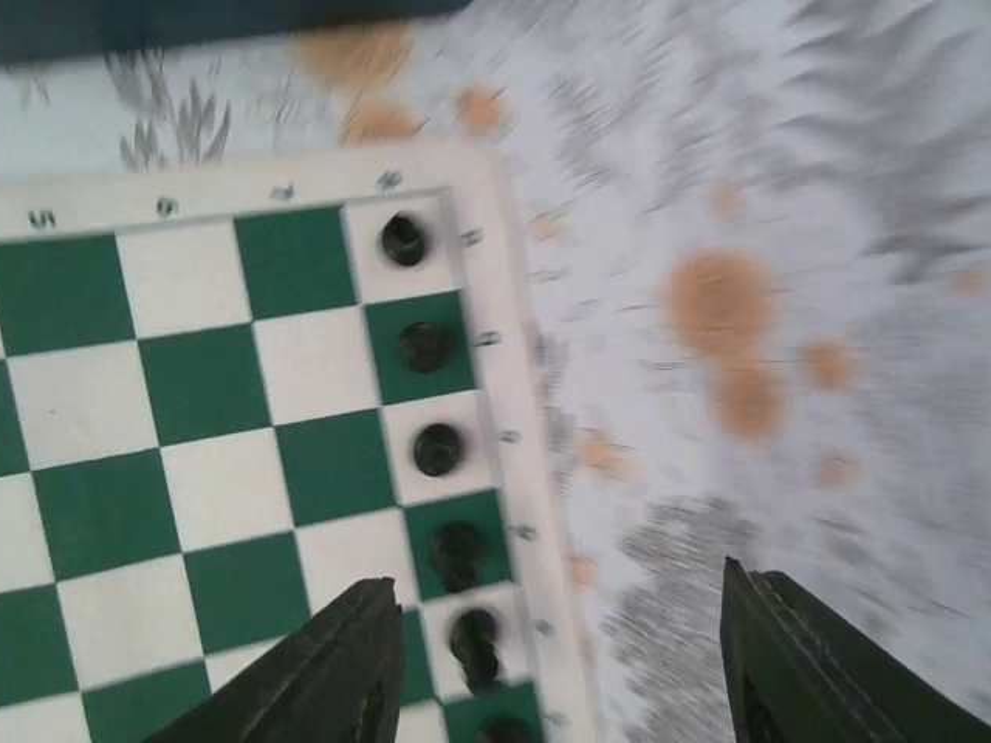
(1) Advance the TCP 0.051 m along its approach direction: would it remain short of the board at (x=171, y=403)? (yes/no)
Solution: Yes
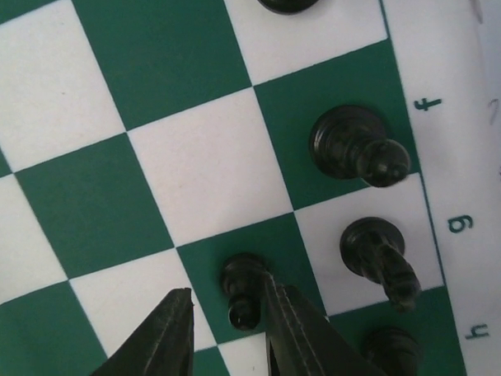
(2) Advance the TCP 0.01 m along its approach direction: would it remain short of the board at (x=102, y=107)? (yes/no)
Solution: Yes
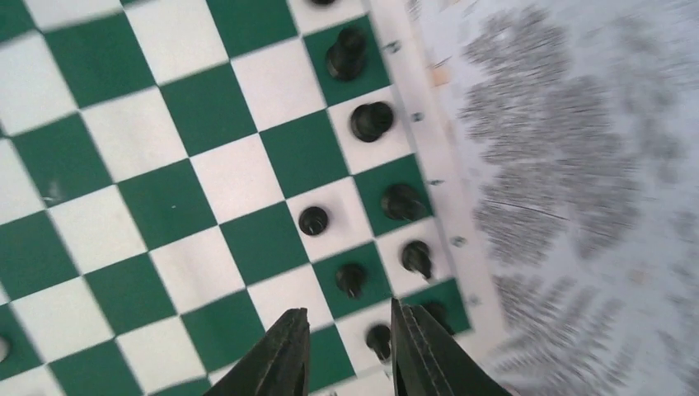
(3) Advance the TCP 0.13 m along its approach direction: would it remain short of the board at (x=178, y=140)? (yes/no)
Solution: No
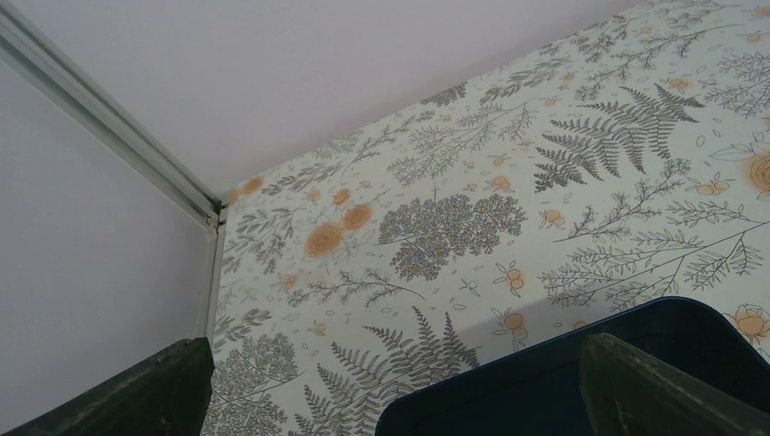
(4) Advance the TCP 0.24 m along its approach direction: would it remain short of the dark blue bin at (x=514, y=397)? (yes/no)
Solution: No
